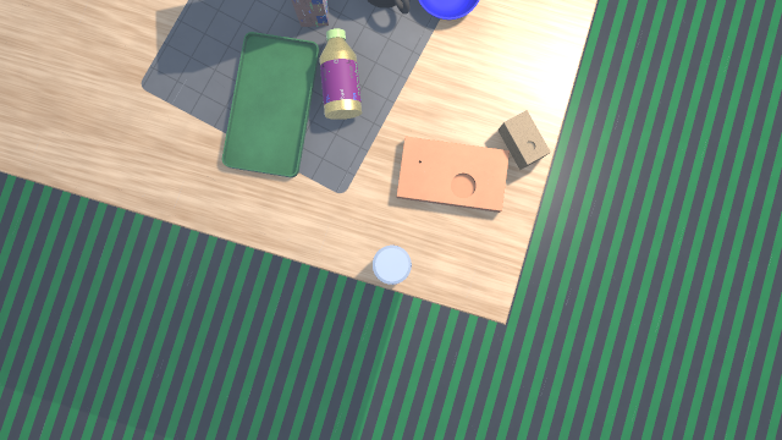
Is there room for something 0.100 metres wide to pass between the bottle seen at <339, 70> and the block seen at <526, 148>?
yes
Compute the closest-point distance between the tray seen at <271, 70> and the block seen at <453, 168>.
approx. 0.158 metres
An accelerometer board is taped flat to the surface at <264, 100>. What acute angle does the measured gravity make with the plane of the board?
approx. 90°
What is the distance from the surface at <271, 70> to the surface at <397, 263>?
approx. 0.392 metres
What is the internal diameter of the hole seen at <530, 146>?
approx. 0.016 metres
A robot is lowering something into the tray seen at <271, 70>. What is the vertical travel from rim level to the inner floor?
approx. 0.012 metres
